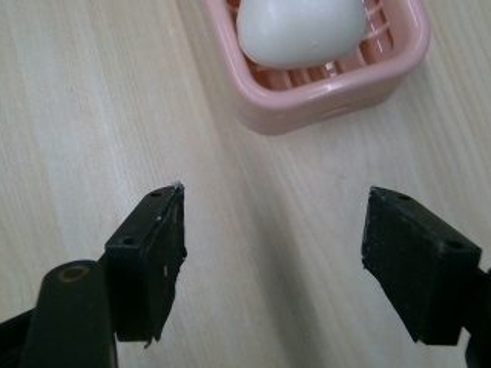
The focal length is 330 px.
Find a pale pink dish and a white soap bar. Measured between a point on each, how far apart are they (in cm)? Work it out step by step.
Pale pink dish: pixel (284, 100), depth ≈ 13.2 cm
White soap bar: pixel (298, 34), depth ≈ 12.4 cm
Offset across the image ≈ 2.3 cm
Depth offset = 13.2 - 12.4 = 0.8 cm
Straight-line distance = √(offset across the image² + depth offset²) = √(2.3² + 0.8²) = 2.4 cm
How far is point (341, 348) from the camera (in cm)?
15.1
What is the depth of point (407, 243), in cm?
7.7
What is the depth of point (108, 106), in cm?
16.7
